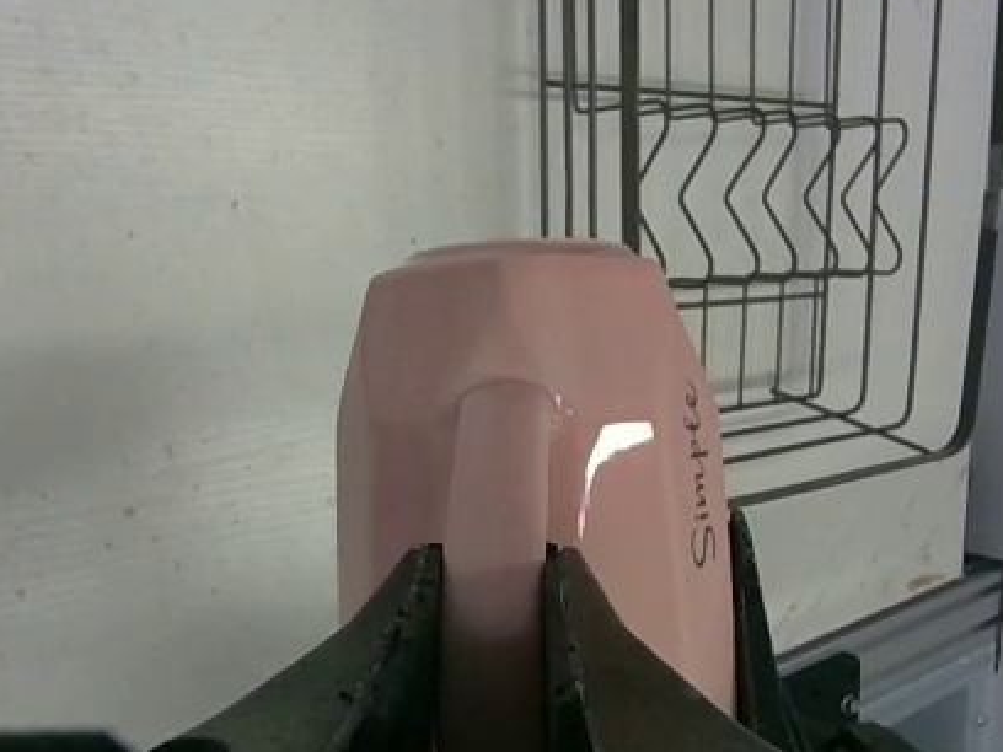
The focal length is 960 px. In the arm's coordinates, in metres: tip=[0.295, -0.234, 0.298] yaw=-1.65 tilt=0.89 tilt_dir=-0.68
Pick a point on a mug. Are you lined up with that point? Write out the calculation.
Mug: pixel (529, 406)
Spot straight below the gripper: (98, 427)
Gap right in the image ≈ 0.012 m
Gap up in the image ≈ 0.031 m
Image right, in the arm's axes = (cos(yaw), sin(yaw)) = (cos(-1.65), sin(-1.65)) = (-0.079, -0.997)
Image up, in the arm's axes = (-sin(yaw), cos(yaw)) = (0.997, -0.079)
Move = gap right × image right + gap up × image up = 0.012 × (-0.079, -0.997) + 0.031 × (0.997, -0.079) = (0.030, -0.014) m
Goal = tip + move = (0.295, -0.234) + (0.030, -0.014) = (0.325, -0.248) m
Length of the move = √(0.030² + (-0.014)²) = 0.033 m
Lined up (within 0.02 m)? 0.033 ≥ 0.02, so no
